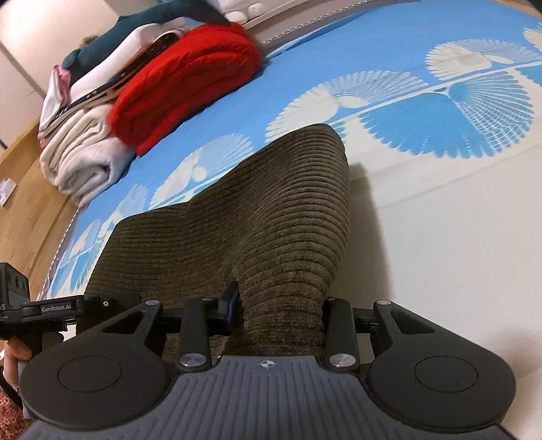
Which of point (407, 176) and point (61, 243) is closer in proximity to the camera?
point (407, 176)

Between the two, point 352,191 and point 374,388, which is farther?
point 352,191

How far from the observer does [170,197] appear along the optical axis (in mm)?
479

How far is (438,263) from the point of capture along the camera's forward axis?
0.157 m

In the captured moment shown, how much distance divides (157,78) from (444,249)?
32.27 inches

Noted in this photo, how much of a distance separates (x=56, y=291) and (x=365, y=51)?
1210 millimetres

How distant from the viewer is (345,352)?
0.061 metres

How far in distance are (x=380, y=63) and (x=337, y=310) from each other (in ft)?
1.558

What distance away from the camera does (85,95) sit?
72.8 centimetres

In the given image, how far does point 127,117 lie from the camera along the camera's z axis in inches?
28.46

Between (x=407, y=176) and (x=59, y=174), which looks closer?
(x=407, y=176)

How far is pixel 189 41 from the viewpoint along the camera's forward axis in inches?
24.23

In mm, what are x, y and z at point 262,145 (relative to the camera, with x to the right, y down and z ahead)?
(-12, -134, 394)

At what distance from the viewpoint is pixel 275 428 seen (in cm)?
3.7

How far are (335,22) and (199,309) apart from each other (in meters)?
0.971

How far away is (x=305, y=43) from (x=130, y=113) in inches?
25.23

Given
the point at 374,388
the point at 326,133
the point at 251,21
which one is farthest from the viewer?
the point at 251,21

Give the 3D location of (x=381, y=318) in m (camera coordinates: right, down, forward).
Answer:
(0.039, 0.032, 0.079)

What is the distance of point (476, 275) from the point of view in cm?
13.4

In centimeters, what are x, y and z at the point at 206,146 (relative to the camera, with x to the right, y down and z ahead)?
(-14.2, -18.5, 53.5)

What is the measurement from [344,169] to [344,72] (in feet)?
1.235

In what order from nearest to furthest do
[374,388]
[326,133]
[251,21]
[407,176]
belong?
[374,388]
[326,133]
[407,176]
[251,21]

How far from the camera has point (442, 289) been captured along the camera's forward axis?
0.477 feet
